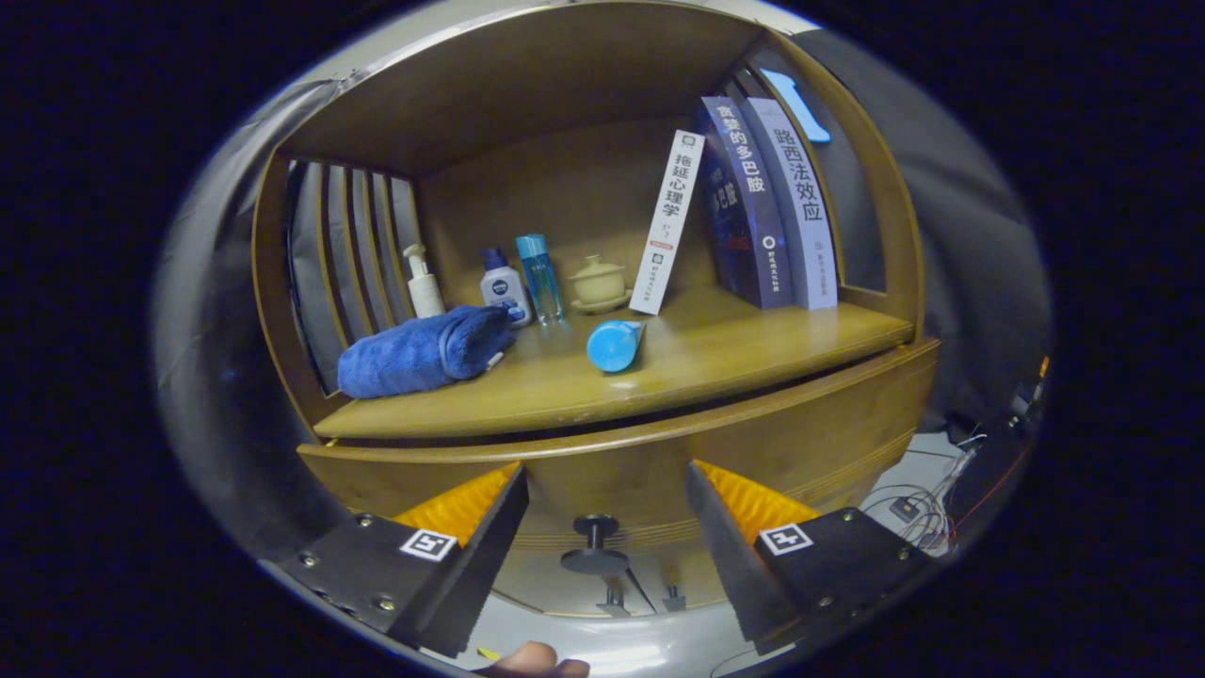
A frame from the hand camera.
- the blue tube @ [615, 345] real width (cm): 3.2
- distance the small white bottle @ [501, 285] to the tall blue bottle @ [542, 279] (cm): 6.6
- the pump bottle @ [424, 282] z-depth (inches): 15.2
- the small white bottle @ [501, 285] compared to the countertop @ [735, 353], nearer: countertop
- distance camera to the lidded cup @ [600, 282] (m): 0.382
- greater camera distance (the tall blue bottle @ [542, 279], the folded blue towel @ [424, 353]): tall blue bottle
